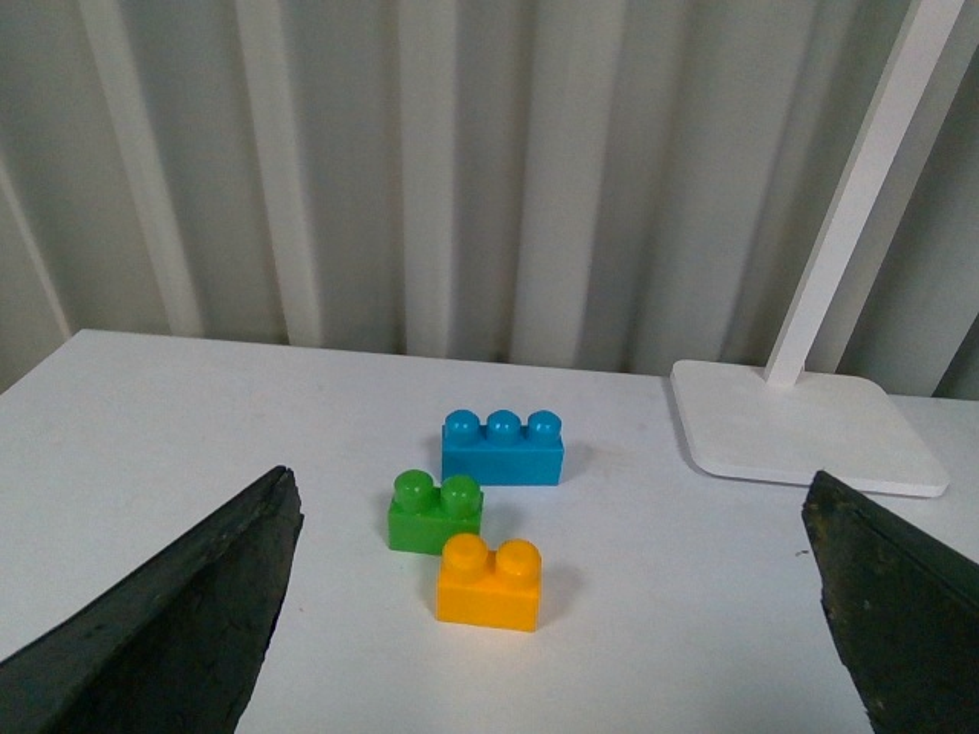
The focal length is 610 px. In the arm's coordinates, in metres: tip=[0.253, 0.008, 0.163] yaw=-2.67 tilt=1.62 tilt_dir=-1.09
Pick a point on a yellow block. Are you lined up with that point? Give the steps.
Yellow block: pixel (487, 589)
Spot straight below the gripper: below the picture
Offset right in the picture ~ -0.004 m
Offset up in the picture ~ 0.188 m
Picture right, in the arm's axes = (cos(yaw), sin(yaw)) = (cos(-2.67), sin(-2.67)) = (-0.891, -0.454)
Picture up, in the arm's axes = (-sin(yaw), cos(yaw)) = (0.454, -0.891)
Move = offset right * picture right + offset up * picture up = -0.004 * (-0.891, -0.454) + 0.188 * (0.454, -0.891) = (0.089, -0.166) m
New position = tip + move = (0.253, 0.008) + (0.089, -0.166) = (0.342, -0.158) m
Distance to move = sqrt(0.089**2 + (-0.166)**2) = 0.188 m
Lined up (within 0.02 m)? 0.188 >= 0.02, so no
